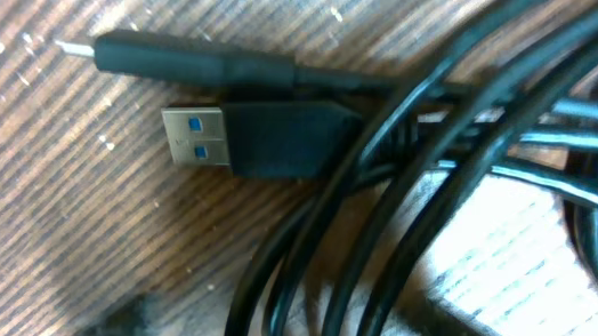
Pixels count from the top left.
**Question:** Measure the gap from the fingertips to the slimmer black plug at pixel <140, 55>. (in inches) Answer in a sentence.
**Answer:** I estimate 2.7 inches.

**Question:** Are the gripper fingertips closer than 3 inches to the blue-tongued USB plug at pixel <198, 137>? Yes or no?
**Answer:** Yes

